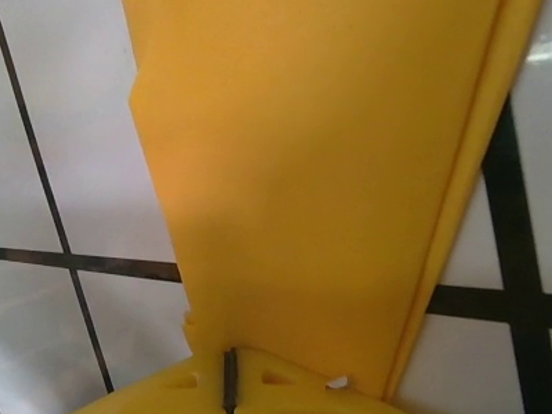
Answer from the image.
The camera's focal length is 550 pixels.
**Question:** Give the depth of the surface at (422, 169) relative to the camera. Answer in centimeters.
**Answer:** 6.2 centimeters, roughly.

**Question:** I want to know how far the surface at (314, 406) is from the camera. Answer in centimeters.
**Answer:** Its depth is about 7.3 centimeters.

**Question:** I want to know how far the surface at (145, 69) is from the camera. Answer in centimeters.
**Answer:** 8.5 centimeters or so.

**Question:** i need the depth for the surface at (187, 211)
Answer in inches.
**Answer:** 3.5 inches.

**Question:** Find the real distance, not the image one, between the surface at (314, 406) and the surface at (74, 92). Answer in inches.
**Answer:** It's about 2.8 inches.

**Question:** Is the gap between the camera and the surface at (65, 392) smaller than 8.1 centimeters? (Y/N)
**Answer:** N

